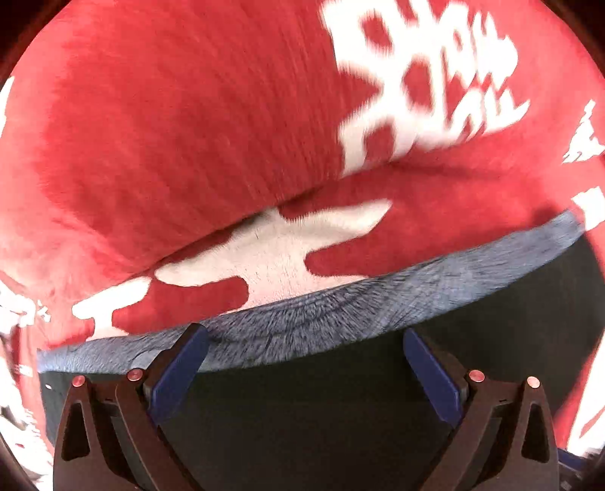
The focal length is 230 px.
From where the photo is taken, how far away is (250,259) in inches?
6.17

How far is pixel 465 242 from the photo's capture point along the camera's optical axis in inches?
5.27

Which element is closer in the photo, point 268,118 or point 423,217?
point 268,118

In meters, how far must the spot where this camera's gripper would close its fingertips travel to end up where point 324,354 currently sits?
0.03

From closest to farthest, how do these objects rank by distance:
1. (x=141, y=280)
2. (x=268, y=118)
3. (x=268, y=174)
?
1. (x=268, y=118)
2. (x=268, y=174)
3. (x=141, y=280)

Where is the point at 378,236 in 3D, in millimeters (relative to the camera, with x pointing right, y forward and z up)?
(48, 145, 13)

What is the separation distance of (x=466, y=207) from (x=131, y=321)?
28.8 cm

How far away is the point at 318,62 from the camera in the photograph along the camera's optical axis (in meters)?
0.08

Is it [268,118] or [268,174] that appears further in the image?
[268,174]

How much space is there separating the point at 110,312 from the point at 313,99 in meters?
0.24

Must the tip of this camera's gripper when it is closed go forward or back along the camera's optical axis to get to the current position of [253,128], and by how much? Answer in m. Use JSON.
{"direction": "back", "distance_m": 0.033}

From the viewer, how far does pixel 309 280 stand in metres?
0.14

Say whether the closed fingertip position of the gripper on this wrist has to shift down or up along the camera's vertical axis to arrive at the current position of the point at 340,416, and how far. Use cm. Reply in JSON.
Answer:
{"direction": "down", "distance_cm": 6.5}

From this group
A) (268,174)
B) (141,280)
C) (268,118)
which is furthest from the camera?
(141,280)

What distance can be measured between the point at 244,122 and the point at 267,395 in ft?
0.51

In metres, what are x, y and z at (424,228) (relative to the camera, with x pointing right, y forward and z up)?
(0.082, 0.141, 0.019)

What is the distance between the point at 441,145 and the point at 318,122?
9.8 cm

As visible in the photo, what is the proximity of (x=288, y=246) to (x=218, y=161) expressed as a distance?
7.2 centimetres

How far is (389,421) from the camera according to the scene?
11.2 centimetres

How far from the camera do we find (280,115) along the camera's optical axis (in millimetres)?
96

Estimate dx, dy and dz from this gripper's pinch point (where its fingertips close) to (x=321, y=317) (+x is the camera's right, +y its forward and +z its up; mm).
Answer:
(12, 14, -5)

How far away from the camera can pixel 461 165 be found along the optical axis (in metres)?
0.15

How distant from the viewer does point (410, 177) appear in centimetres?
15.3

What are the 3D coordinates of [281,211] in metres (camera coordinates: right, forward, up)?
(-0.015, 0.154, 0.030)

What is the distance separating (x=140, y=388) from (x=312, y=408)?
0.10 metres

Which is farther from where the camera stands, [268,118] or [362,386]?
[362,386]

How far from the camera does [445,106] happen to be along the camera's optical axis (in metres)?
0.10
